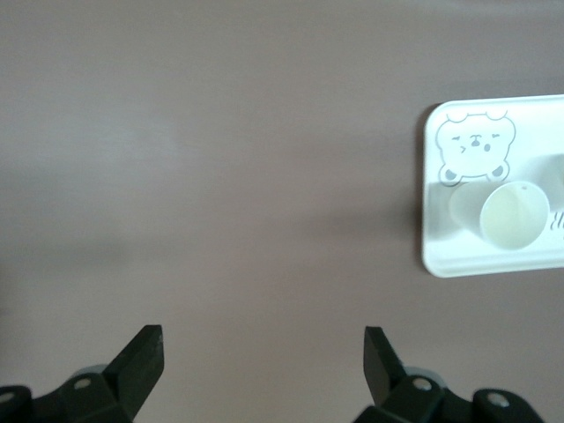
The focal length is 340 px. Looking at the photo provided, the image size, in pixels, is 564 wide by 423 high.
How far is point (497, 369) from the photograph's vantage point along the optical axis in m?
0.490

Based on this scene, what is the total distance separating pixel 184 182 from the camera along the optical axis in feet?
1.353

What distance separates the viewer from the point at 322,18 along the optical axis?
1.267 feet

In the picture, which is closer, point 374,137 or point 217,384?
point 374,137

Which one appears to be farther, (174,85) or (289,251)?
(289,251)

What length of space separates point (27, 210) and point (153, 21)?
26.8 cm

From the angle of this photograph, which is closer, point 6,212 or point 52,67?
point 52,67

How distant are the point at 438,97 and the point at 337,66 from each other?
0.421ft

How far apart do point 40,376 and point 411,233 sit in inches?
20.67

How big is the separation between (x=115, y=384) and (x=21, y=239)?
40.1 cm

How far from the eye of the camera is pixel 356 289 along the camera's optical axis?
0.452 metres

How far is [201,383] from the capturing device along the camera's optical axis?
466 mm

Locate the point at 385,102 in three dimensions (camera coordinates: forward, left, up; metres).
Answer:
(0.408, -0.121, 0.135)

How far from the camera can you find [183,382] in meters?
0.464

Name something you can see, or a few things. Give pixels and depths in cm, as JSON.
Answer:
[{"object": "tray", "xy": [441, 256], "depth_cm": 44.3}]

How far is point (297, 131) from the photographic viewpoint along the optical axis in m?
0.409

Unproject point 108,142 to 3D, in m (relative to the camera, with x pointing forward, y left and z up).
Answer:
(0.398, 0.206, 0.086)

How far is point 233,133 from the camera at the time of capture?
1.328ft
